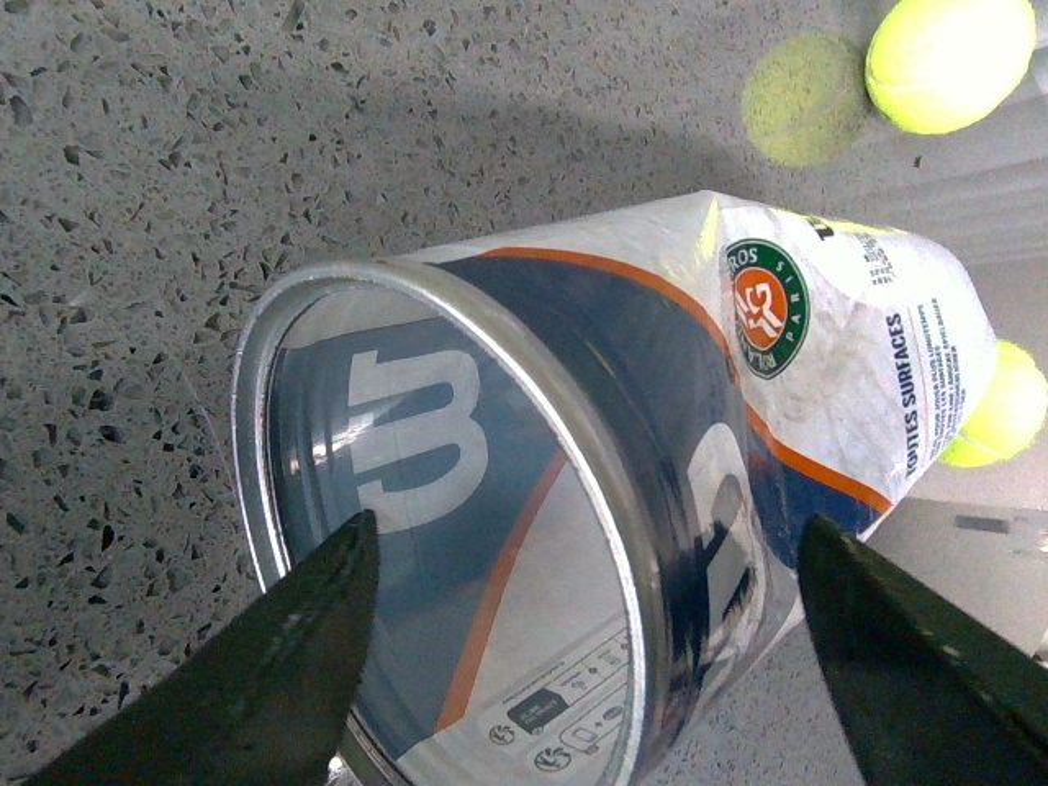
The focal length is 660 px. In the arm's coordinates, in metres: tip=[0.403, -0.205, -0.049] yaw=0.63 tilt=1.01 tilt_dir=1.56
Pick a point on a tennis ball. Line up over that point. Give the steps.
Tennis ball: at (944, 58)
Going straight down, the gripper lands at: (580, 540)
Offset right in the picture ≈ 0.227 m
Offset up in the picture ≈ 0.216 m
Picture right, in the arm's axes = (cos(yaw), sin(yaw)) = (cos(0.63), sin(0.63)) = (0.808, 0.589)
Picture up, in the arm's axes = (-sin(yaw), cos(yaw)) = (-0.589, 0.808)
Move = offset right × picture right + offset up × picture up = 0.227 × (0.808, 0.589) + 0.216 × (-0.589, 0.808) = (0.056, 0.308) m
Target = tip + move = (0.403, -0.205) + (0.056, 0.308) = (0.459, 0.103) m
Length of the move = √(0.056² + 0.308²) = 0.313 m
Lined up before the move (within 0.02 m)? 0.313 ≥ 0.02, so no
